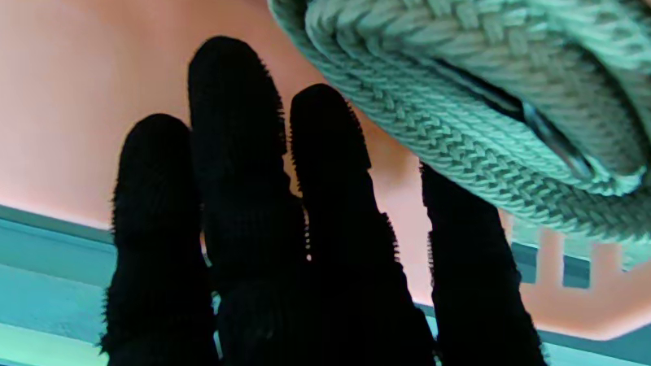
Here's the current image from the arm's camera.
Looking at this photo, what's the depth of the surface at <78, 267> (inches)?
14.4 in

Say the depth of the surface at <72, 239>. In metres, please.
0.370 m

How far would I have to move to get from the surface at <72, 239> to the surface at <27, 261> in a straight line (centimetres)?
3.1 cm

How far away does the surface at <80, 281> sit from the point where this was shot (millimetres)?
362 mm

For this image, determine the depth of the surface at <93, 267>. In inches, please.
14.4 in

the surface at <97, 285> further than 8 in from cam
Yes

